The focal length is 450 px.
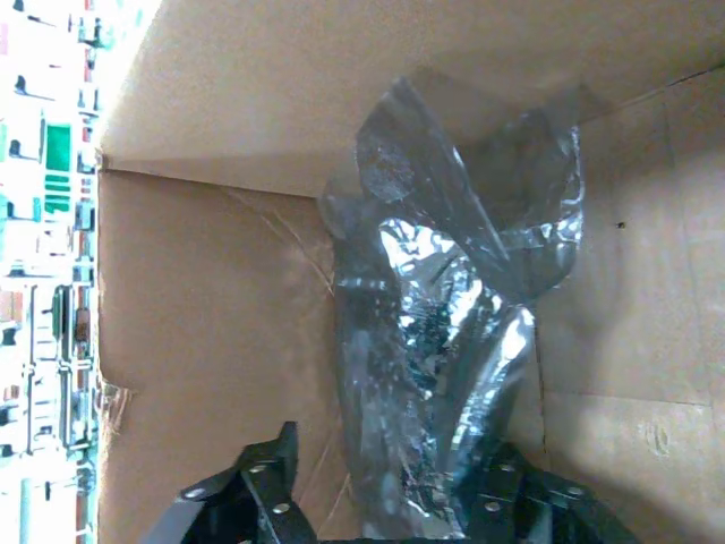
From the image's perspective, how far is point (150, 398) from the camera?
203 millimetres

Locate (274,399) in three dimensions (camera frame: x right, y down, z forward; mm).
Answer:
(-46, 70, 241)

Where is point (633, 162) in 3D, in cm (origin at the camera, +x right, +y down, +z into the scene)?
(10.6, -4.1, 16.9)

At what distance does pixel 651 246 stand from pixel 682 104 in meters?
0.05

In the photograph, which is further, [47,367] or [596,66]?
[47,367]

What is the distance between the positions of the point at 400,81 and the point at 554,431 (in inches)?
6.17

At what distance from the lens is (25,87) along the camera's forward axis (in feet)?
18.22

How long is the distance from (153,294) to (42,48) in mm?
7385

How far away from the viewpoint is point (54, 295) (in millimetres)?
5632

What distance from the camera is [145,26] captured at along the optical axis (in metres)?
0.12

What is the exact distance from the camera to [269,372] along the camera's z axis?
0.792ft

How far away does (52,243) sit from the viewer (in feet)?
18.54

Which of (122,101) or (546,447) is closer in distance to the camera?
(122,101)

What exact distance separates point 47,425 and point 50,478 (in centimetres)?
75.3

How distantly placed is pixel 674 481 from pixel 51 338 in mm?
6848

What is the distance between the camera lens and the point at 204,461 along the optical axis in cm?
21.4

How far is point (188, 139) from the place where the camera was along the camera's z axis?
0.18 m

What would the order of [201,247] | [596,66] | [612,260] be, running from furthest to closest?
[201,247], [612,260], [596,66]

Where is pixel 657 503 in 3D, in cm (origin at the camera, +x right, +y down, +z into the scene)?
(10.8, 8.5, 16.0)

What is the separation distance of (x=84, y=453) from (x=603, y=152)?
7.48 metres

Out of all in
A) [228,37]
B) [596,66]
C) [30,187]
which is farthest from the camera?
[30,187]

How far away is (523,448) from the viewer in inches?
7.95

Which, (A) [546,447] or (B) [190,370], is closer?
(A) [546,447]
